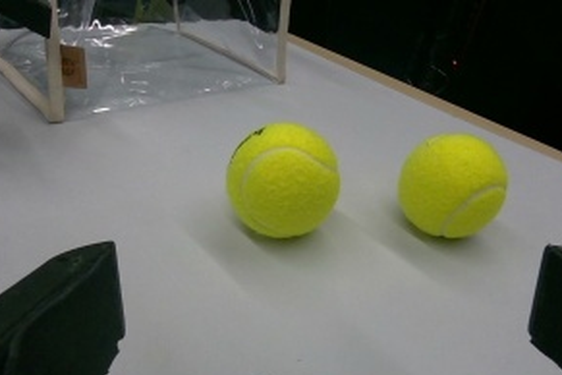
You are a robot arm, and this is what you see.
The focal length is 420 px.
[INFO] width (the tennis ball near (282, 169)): 0.06m.
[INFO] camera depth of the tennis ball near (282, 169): 0.22m.
